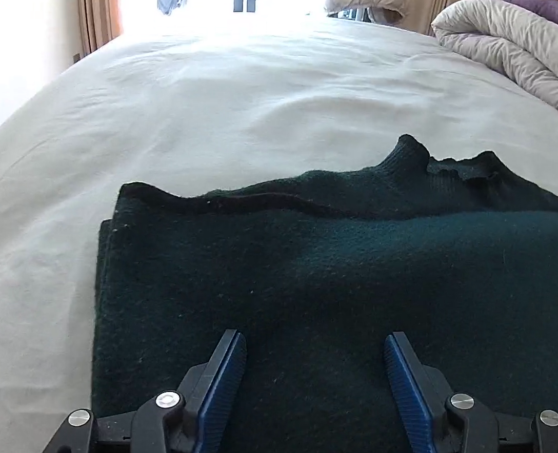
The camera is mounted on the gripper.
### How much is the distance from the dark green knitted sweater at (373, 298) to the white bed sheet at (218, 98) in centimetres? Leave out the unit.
27

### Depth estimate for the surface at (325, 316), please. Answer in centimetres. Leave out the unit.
11

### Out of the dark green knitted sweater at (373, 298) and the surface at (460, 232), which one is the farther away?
surface at (460, 232)

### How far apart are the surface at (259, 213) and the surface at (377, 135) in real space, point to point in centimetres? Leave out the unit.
17

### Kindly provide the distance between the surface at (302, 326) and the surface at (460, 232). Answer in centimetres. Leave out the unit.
11

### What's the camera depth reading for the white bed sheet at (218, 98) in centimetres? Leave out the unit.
31

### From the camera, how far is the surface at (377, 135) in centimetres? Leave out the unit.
27

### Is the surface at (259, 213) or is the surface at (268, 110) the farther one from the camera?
surface at (268, 110)

